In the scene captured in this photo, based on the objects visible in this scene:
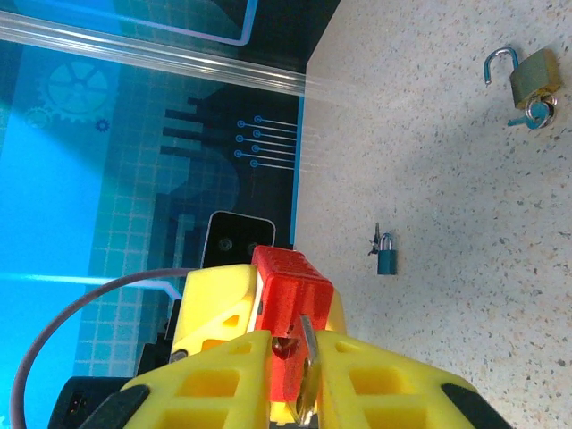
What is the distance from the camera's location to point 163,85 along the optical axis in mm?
790

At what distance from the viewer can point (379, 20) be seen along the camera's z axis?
44.0 cm

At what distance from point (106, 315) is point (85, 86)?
488mm

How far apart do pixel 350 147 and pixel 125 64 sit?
58.8cm

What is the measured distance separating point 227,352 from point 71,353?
2.474 ft

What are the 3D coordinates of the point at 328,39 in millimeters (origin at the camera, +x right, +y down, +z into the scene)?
(78, -337, 657)

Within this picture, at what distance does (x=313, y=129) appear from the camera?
2.240ft

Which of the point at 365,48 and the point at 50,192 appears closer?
the point at 365,48

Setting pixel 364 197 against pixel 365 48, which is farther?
pixel 365 48

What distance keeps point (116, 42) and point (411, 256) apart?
775 mm

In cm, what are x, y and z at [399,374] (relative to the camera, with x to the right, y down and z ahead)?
(2.2, 3.1, 6.9)

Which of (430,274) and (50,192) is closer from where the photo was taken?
(430,274)

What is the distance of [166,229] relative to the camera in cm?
74.7

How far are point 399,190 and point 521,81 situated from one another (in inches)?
6.15

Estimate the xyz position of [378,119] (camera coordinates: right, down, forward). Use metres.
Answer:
(0.108, -0.117, 0.413)

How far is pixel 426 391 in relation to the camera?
6.1cm

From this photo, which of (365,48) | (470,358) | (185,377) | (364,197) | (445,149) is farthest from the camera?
(365,48)

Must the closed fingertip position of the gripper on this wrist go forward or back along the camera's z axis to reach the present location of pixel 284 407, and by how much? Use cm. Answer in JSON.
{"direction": "forward", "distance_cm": 4.7}

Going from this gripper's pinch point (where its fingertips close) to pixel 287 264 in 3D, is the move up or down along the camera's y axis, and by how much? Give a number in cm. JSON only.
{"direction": "up", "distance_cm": 1.9}

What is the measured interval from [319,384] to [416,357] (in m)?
0.25

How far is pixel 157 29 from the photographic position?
725mm

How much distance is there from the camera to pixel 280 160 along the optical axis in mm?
835

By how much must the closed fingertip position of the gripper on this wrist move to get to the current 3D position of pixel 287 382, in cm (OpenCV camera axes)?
(-0.1, 1.4, 0.9)

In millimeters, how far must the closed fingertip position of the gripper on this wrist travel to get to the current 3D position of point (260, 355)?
19

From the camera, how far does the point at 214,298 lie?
5.00 inches

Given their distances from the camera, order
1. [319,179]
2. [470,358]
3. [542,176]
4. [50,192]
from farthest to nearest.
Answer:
1. [50,192]
2. [319,179]
3. [470,358]
4. [542,176]

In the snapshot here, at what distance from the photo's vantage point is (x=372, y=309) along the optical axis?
14.83 inches
